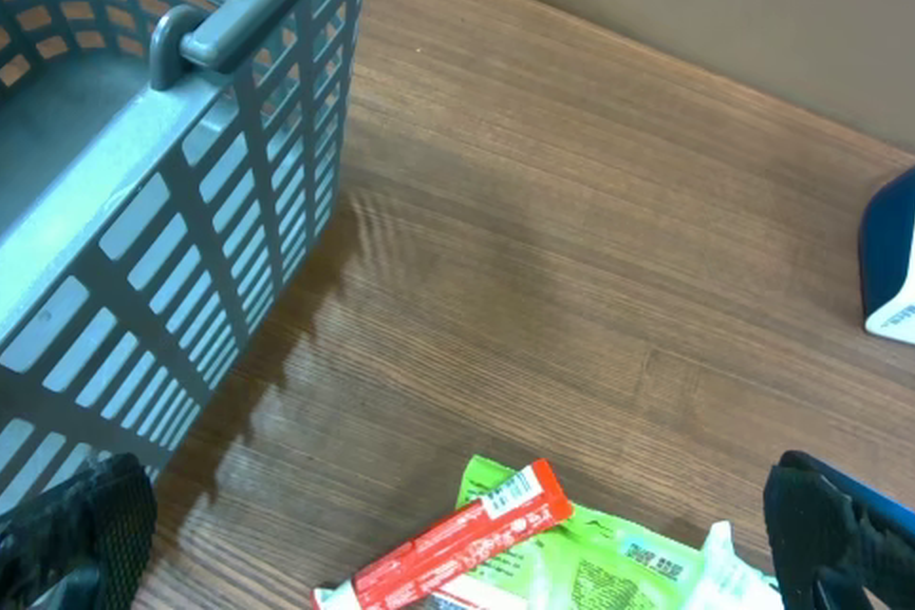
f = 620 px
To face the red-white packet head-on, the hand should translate 3 centimeters right and 19 centimeters down.
